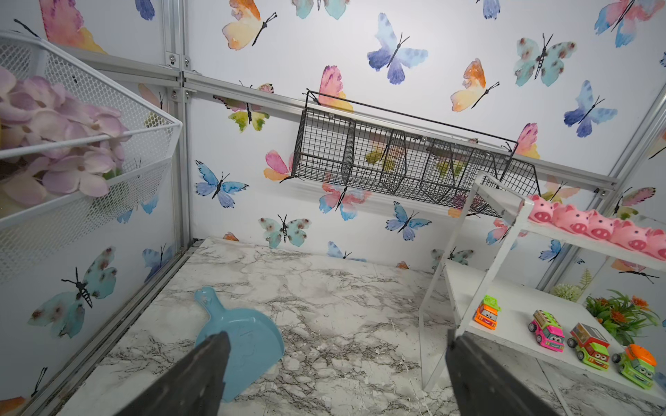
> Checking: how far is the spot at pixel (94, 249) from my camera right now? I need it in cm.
The distance between the lens and the spot at pixel (94, 249) is 42.9cm.
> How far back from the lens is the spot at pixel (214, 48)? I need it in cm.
The range from the camera to the spot at pixel (214, 48) is 51.8cm.
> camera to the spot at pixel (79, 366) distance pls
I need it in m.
Relative to the camera, the spot at pixel (79, 366) sits at a depth of 0.344m.
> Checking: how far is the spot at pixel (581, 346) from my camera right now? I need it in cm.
The spot at pixel (581, 346) is at a depth of 35.0cm.
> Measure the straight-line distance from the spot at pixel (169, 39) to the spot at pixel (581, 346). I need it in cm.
The distance of the spot at pixel (169, 39) from the spot at pixel (581, 346) is about 90.5cm.
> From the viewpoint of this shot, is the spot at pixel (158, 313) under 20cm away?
no
